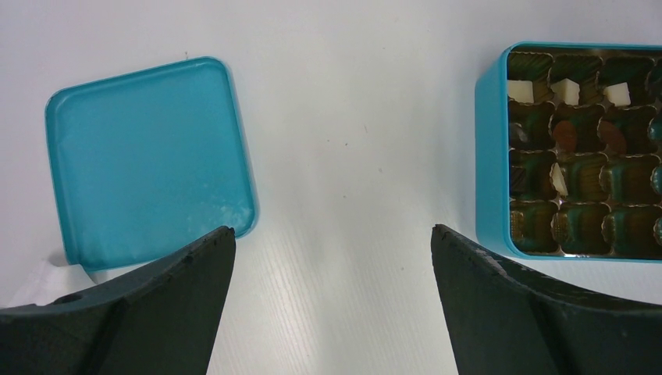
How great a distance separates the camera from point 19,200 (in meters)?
0.332

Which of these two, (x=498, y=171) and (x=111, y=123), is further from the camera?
(x=111, y=123)

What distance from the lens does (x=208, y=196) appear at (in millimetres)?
329

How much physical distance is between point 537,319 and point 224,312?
30.2cm

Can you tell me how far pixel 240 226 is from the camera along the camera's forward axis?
0.324m

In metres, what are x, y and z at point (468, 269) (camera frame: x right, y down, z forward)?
(0.041, 0.025, 0.105)

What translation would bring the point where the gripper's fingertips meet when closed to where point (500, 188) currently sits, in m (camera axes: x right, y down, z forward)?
(0.136, -0.018, 0.124)

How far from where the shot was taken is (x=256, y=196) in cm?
32.9

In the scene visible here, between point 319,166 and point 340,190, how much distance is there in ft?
0.102

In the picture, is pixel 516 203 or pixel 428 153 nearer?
pixel 516 203

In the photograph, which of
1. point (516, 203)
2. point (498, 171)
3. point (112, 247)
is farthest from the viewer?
point (112, 247)

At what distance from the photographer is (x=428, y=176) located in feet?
1.078

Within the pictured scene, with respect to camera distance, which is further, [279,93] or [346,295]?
[279,93]

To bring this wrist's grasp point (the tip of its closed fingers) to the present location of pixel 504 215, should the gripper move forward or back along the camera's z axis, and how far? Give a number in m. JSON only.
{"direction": "forward", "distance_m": 0.118}

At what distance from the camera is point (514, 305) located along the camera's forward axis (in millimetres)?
79

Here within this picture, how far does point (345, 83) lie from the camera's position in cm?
34.1

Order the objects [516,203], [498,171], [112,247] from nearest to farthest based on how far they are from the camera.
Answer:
[498,171] < [516,203] < [112,247]

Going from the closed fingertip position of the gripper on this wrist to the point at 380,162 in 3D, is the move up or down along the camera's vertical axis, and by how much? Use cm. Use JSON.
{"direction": "up", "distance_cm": 4.4}

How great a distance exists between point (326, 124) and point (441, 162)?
119 mm

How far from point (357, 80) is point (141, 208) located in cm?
24.9

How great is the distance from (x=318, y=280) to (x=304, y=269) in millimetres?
17

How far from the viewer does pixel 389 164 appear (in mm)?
331

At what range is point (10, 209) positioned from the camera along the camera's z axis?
13.04 inches

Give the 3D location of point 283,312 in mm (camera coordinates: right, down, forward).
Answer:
(-49, 116, 317)

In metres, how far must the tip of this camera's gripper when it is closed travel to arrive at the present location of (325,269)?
0.181

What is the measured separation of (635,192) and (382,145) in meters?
0.225

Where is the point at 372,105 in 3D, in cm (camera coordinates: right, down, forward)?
(3.6, -8.3, 33.8)
